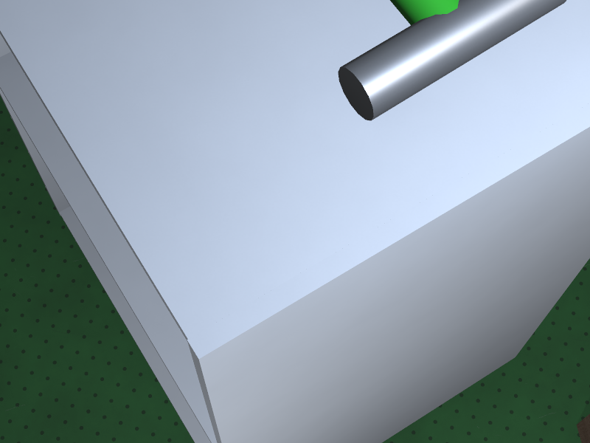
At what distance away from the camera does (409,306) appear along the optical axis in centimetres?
57.6

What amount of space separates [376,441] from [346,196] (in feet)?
1.828

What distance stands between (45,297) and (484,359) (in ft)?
1.428

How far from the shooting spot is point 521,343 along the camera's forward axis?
97.9 centimetres

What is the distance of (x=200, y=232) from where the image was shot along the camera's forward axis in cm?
45.6

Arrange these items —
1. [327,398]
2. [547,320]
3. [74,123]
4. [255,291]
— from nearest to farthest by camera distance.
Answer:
[255,291]
[74,123]
[327,398]
[547,320]

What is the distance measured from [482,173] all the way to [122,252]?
1.183 ft

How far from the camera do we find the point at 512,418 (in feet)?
3.343

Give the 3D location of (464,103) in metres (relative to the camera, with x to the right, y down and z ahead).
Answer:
(0.076, -0.053, 0.481)

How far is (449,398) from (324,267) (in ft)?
1.978

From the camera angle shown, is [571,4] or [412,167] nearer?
[412,167]

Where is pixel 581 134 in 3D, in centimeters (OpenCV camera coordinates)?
(12.9, -3.9, 47.9)

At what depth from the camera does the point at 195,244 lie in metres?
0.454

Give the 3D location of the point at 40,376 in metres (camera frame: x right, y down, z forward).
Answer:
(-0.245, 0.150, 1.030)

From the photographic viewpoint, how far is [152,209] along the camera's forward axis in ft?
1.508

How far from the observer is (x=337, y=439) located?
0.832 m

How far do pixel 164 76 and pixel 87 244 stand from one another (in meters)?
0.612

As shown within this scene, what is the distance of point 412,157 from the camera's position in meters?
0.470

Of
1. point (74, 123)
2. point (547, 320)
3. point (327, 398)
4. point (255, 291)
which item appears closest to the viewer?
point (255, 291)

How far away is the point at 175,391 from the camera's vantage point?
39.99 inches

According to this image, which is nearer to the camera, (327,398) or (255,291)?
(255,291)

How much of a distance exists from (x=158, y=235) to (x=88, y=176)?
0.141ft
